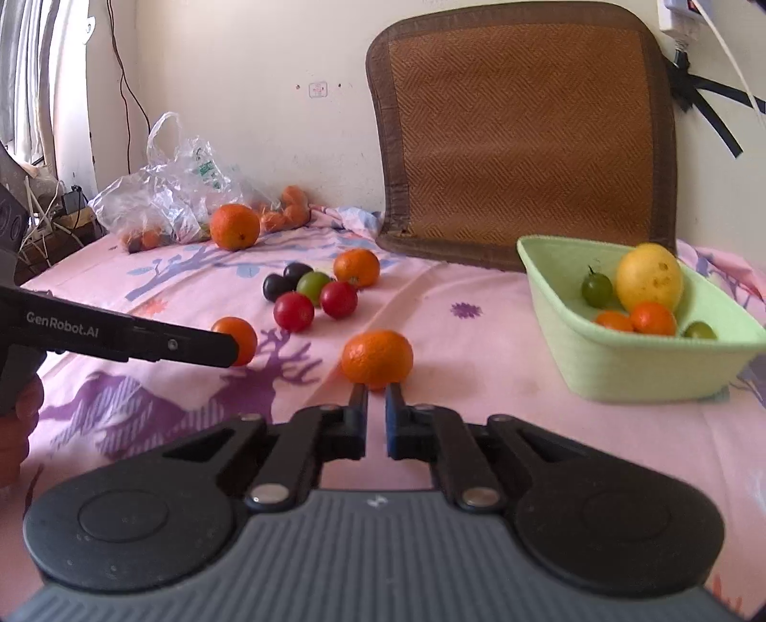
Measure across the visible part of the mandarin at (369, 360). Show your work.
Real size ≈ 3.9 cm
Edges: (340, 360), (413, 360)
Size in pixels = 413 − 340 = 73 px
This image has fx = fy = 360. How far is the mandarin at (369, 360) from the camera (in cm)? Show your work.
Distance = focal length × real size / size in pixels = 360 × 3.9 / 73 = 19.2 cm
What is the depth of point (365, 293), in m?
0.310
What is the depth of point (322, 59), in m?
0.443
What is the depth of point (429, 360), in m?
0.222
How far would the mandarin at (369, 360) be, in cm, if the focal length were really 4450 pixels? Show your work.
Distance = focal length × real size / size in pixels = 4450 × 3.9 / 73 = 237.7 cm
